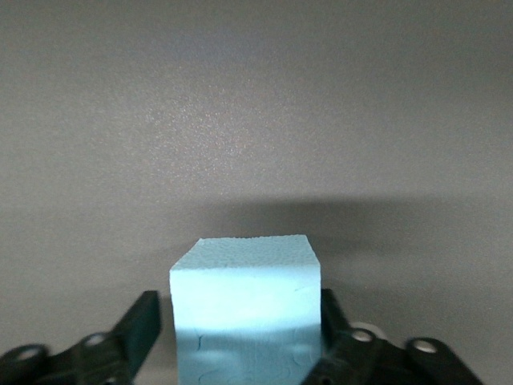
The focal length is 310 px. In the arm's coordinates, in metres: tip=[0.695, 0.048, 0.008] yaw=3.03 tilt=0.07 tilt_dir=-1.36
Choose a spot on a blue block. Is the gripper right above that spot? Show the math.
Blue block: pixel (247, 308)
Going straight down, the gripper lands at: (239, 313)
Offset right in the image ≈ 0.007 m
Offset up in the image ≈ 0.023 m
Image right, in the arm's axes = (cos(yaw), sin(yaw)) = (cos(3.03), sin(3.03)) = (-0.994, 0.111)
Image up, in the arm's axes = (-sin(yaw), cos(yaw)) = (-0.111, -0.994)
Move = offset right * image right + offset up * image up = 0.007 * (-0.994, 0.111) + 0.023 * (-0.111, -0.994) = (-0.010, -0.022) m
Goal = tip + move = (0.695, 0.048) + (-0.010, -0.022) = (0.685, 0.026) m
Distance to move = sqrt((-0.010)^2 + (-0.022)^2) = 0.024 m
Lined up (within 0.02 m)? 0.024 >= 0.02, so no
